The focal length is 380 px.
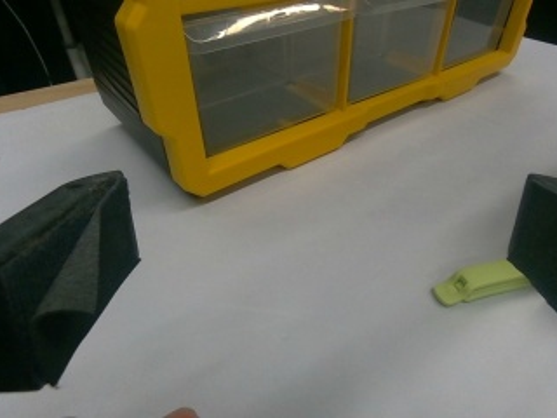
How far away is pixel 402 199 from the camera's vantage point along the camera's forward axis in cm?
24.4

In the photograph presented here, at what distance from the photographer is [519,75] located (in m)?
0.413

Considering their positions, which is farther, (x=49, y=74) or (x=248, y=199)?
(x=49, y=74)

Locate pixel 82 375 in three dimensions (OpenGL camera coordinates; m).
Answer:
(-0.080, -0.068, -0.159)

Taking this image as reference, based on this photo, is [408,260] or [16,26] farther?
[16,26]

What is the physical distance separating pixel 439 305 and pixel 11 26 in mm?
1299

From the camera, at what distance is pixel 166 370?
160 millimetres

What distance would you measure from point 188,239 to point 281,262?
0.056 m

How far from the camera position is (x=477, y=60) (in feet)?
1.234

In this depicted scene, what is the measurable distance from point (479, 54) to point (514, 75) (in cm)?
6.9

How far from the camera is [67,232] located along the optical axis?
0.226 feet

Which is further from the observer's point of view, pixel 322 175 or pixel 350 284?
pixel 322 175

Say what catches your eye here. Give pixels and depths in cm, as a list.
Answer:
- organizer (310, 79): 25.7 cm
- green strip (479, 284): 17.3 cm

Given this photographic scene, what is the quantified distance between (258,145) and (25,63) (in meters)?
1.169

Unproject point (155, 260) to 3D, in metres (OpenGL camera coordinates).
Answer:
(-0.066, -0.028, -0.208)

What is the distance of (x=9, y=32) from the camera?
1062mm

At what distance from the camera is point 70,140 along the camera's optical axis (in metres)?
0.312

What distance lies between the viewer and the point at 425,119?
0.333 meters
